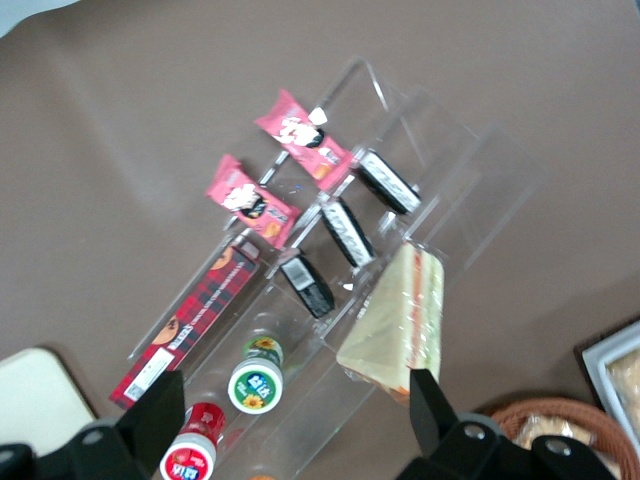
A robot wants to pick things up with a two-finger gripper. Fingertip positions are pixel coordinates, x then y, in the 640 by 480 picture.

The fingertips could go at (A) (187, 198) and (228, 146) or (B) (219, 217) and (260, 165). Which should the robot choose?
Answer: B

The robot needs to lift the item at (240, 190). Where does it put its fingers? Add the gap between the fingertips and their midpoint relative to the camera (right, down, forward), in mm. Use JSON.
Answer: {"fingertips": [[226, 218], [258, 167]], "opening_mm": 78, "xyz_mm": [-106, -62, 500]}

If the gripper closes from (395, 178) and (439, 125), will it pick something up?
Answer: No

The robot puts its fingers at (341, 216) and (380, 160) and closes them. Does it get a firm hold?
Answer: No

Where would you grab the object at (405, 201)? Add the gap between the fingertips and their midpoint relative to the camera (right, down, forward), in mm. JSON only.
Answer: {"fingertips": [[366, 200], [397, 167]], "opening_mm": 51, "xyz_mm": [64, -63, 428]}

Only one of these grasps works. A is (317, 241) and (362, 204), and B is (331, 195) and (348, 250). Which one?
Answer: A

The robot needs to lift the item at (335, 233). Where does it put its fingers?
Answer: [[324, 242], [364, 216]]

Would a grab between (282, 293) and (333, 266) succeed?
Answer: Yes

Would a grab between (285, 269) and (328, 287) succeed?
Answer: No

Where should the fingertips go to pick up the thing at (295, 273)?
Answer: [[287, 290], [326, 266]]

